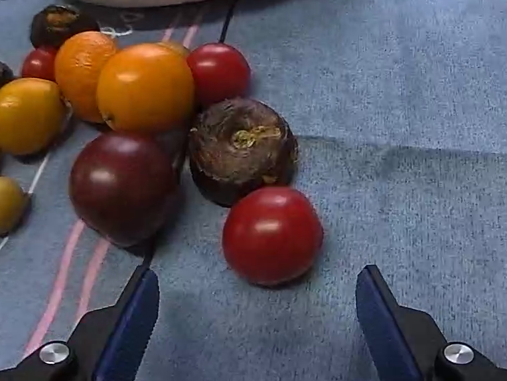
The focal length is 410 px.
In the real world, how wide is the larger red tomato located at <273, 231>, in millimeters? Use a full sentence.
For the larger red tomato located at <273, 231>, the width is 31 mm.

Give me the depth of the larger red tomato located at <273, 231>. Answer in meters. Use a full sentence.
The depth of the larger red tomato located at <273, 231> is 0.119 m.

